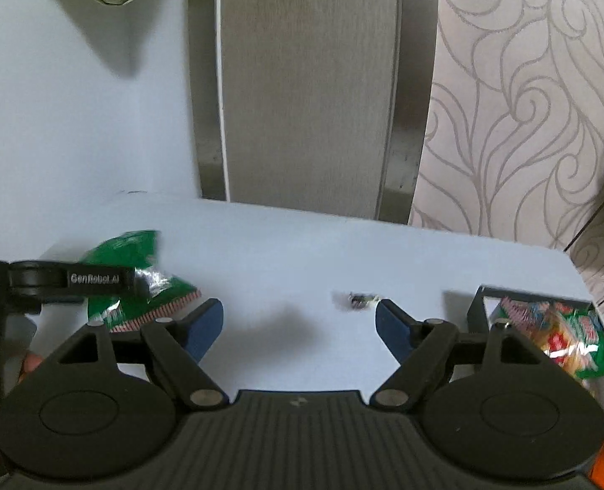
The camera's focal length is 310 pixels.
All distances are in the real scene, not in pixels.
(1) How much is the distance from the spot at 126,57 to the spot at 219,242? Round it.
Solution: 18 inches.
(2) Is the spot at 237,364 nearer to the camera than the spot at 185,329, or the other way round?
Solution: The spot at 185,329.
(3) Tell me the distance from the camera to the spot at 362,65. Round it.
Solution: 15 inches.
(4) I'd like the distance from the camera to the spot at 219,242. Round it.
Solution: 15 inches.
